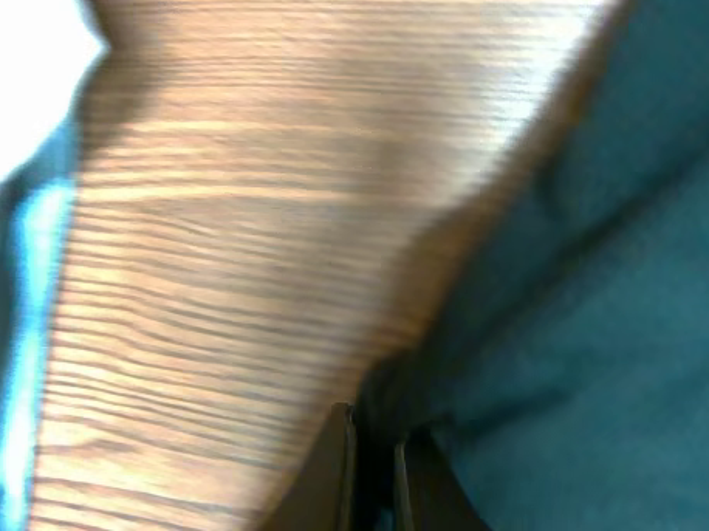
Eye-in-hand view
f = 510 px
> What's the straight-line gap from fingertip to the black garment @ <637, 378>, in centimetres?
7.9 cm in a straight line.
